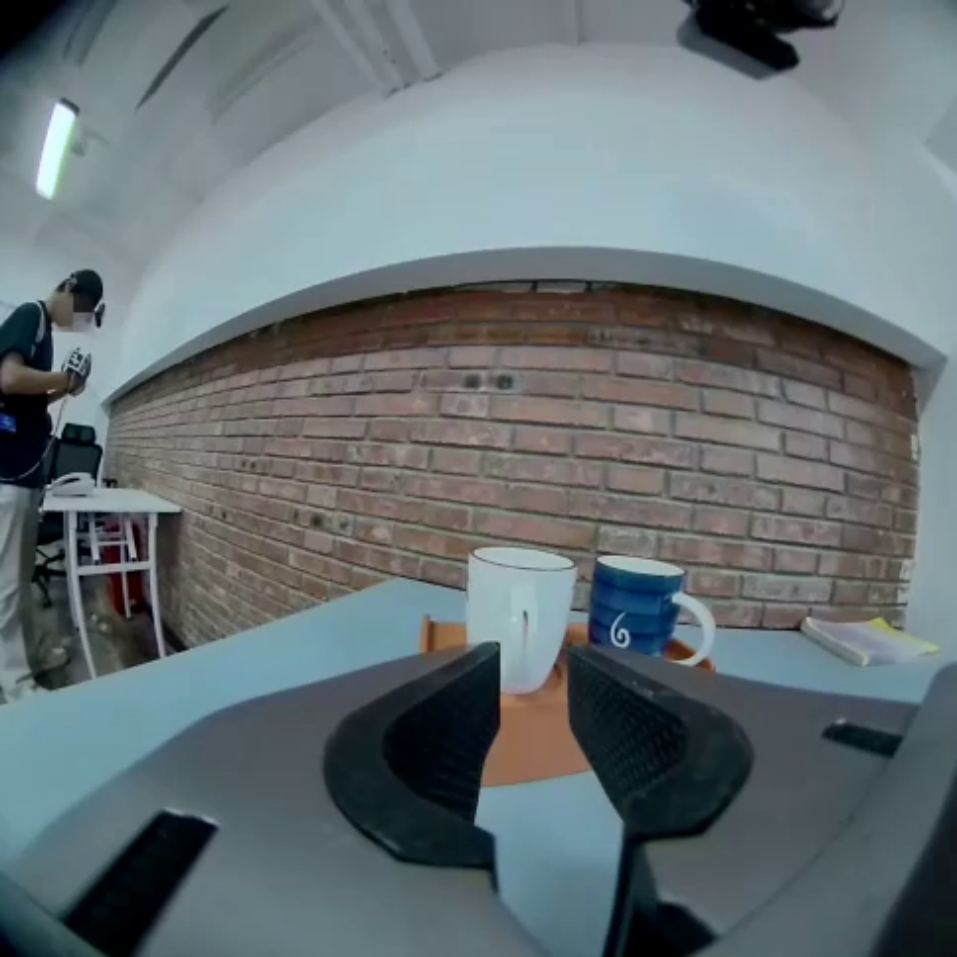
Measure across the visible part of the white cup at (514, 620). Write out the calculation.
True span ≈ 6.2 cm
Endpoints: (467, 620), (568, 620)
Span in pixels = 568 - 467 = 101 px
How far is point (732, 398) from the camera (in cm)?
50.2
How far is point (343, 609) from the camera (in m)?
0.403
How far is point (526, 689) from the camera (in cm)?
17.5
